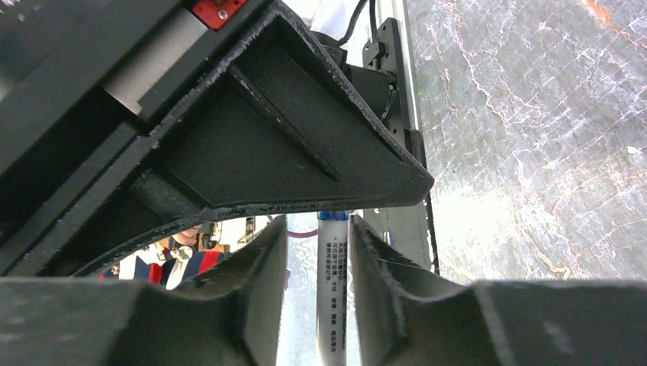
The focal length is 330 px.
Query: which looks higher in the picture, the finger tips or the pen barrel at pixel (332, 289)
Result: The finger tips
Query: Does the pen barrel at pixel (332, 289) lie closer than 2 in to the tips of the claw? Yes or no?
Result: Yes
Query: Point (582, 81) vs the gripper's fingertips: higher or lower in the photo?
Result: Higher
